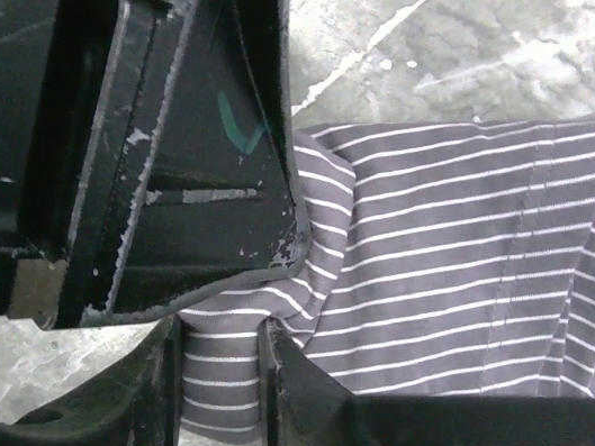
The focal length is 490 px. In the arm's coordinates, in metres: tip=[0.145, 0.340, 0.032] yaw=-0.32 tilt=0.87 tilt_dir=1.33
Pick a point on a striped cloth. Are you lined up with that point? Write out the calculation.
Striped cloth: pixel (479, 287)
Where the gripper would land if lowered straight down: (234, 319)
Gap right in the picture: about 0.079 m
Gap up in the picture: about 0.013 m
Picture right, in the arm's axes = (cos(yaw), sin(yaw)) = (cos(-0.32), sin(-0.32)) = (0.949, -0.315)
Picture up, in the arm's axes = (-sin(yaw), cos(yaw)) = (0.315, 0.949)
Move = gap right * picture right + gap up * picture up = 0.079 * (0.949, -0.315) + 0.013 * (0.315, 0.949) = (0.079, -0.013) m
Target = tip + move = (0.145, 0.340) + (0.079, -0.013) = (0.224, 0.327) m
Length of the move = sqrt(0.079^2 + (-0.013)^2) = 0.080 m
Lined up (within 0.02 m)? 0.080 >= 0.02, so no
